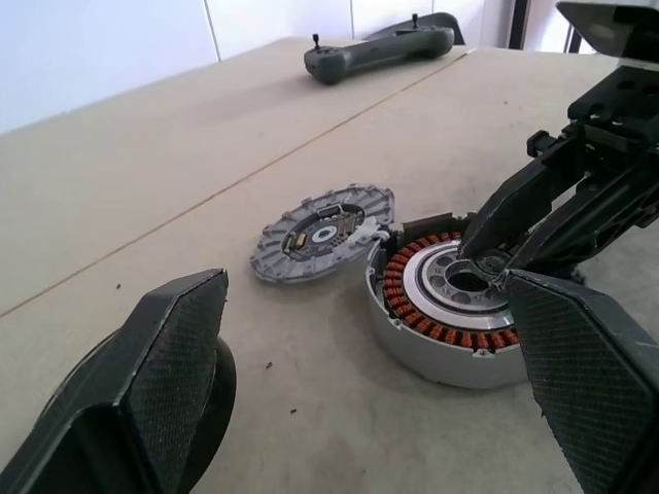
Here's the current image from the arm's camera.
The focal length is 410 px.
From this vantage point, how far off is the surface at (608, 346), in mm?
65 millimetres
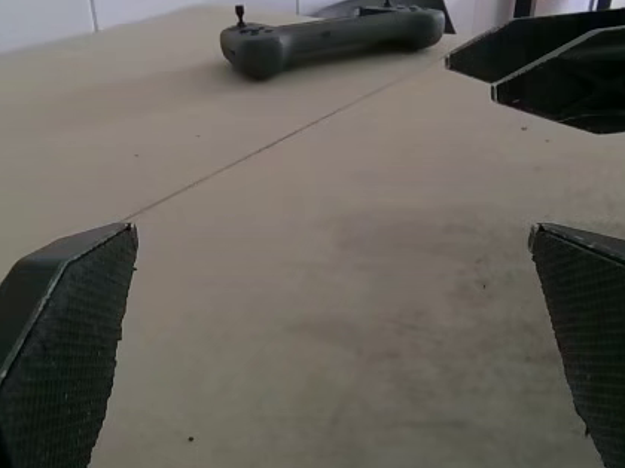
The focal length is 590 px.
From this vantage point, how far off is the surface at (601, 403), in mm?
85 millimetres
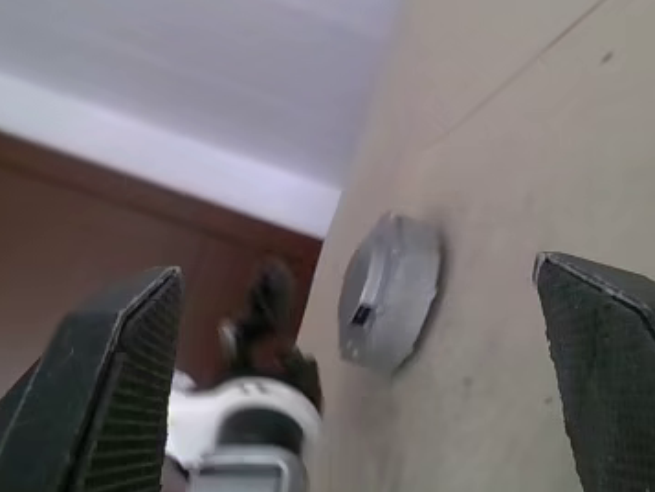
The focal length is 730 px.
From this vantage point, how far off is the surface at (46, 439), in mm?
63 millimetres
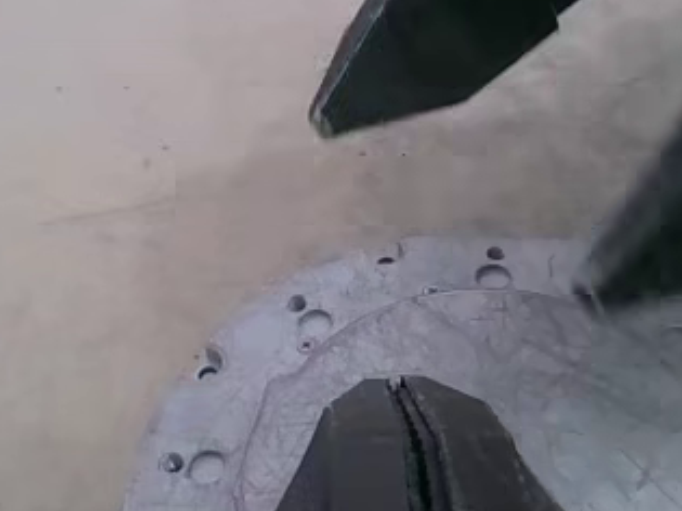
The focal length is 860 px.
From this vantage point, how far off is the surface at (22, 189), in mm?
205 millimetres
